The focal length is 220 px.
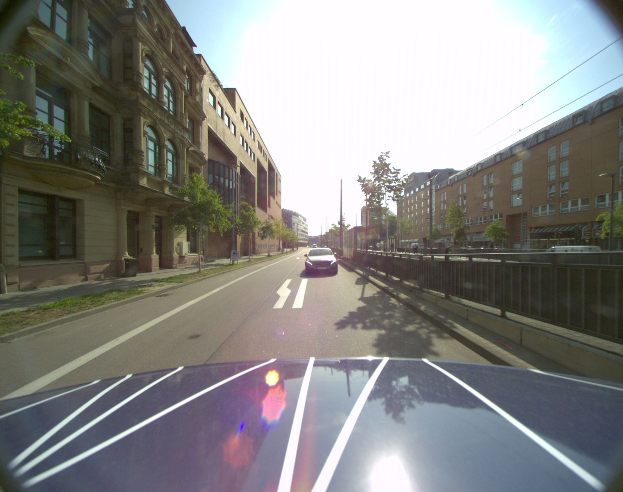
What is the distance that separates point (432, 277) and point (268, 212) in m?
42.3

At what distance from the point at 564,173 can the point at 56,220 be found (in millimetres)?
53746

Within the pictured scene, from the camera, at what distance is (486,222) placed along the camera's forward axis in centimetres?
4769

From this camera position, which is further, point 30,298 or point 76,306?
point 30,298

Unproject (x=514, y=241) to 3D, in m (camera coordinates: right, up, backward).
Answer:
(36.46, 1.25, -39.52)

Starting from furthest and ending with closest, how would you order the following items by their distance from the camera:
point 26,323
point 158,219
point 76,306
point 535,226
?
point 535,226 → point 158,219 → point 76,306 → point 26,323

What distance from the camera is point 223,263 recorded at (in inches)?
783

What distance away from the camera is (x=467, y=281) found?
4.04m

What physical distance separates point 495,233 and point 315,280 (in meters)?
36.2

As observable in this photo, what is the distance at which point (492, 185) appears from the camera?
42.9 meters

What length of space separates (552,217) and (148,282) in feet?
158

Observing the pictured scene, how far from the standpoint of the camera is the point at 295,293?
789 cm

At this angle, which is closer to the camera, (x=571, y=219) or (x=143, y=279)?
(x=143, y=279)

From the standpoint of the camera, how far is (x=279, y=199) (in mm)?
57128

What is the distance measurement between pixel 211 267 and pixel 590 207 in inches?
1751

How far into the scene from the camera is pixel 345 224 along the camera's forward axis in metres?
31.5

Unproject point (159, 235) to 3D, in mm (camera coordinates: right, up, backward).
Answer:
(-10099, 836, -14389)

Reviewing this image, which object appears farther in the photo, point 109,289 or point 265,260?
point 265,260

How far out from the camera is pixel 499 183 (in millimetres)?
41210

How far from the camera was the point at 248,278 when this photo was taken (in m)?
12.1

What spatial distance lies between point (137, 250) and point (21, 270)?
17.2ft

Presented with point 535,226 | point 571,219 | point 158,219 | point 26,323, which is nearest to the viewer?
point 26,323

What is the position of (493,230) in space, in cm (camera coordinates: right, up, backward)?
(2826, 278, -3420)
